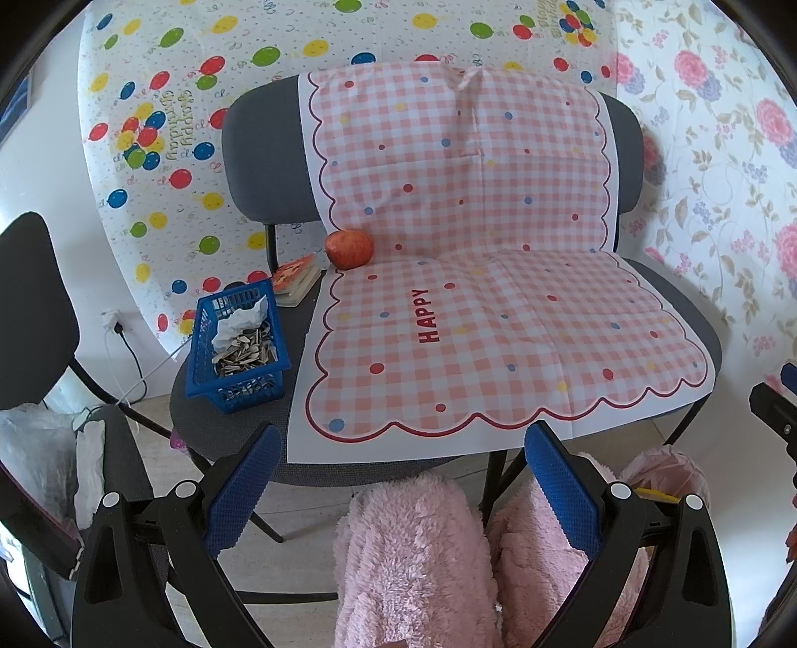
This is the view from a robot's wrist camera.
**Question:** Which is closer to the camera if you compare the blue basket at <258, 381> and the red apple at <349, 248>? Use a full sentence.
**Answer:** Weighing the blue basket at <258, 381> against the red apple at <349, 248> for camera distance, the nearer is the blue basket.

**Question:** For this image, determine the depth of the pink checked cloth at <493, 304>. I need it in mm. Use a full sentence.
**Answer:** The pink checked cloth at <493, 304> sits 386 mm from the camera.

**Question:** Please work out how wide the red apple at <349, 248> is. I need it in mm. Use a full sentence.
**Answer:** The width across the red apple at <349, 248> works out to 80 mm.

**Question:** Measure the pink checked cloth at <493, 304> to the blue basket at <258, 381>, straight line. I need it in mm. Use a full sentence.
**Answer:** Measured in 3D, the distance from the pink checked cloth at <493, 304> to the blue basket at <258, 381> is 294 mm.

